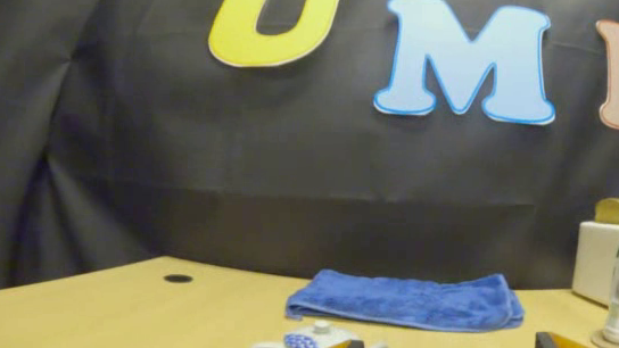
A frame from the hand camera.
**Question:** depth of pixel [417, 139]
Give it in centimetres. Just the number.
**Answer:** 70.9

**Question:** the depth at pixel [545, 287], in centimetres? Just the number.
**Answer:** 61.7

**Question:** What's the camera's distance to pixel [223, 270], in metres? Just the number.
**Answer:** 0.796

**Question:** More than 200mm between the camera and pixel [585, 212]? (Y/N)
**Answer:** Y.

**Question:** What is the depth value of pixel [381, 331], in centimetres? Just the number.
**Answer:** 45.9

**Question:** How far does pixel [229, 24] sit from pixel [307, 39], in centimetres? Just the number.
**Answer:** 22.9

